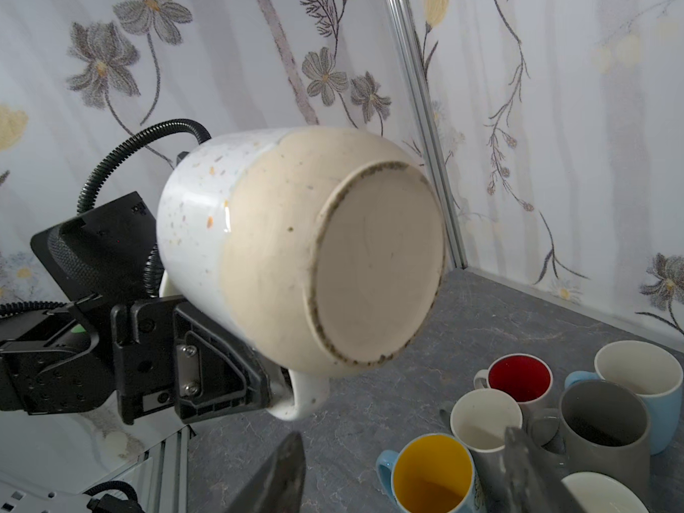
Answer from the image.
what's the gap in depth from pixel x=122, y=3 to pixel x=440, y=119
[m] 0.175
At what distance from the camera does pixel x=278, y=480 appear? [m] 0.079
what depth is pixel x=346, y=265 at
[m] 0.103
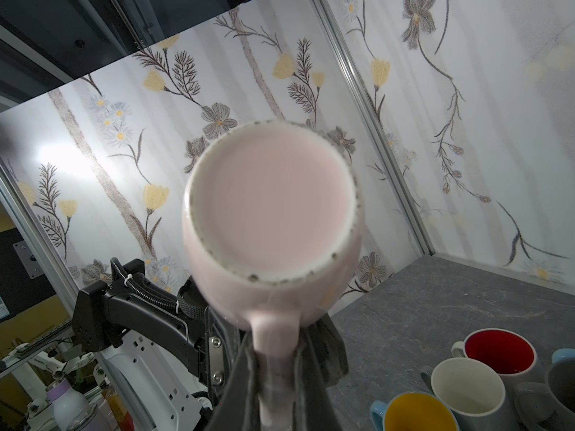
what's the gap in depth from pixel x=76, y=261 to pixel x=33, y=395
[m] 0.315
At what distance from the camera does pixel x=485, y=32 appear? [m] 0.459
what depth is pixel x=196, y=87 at
[m] 0.715
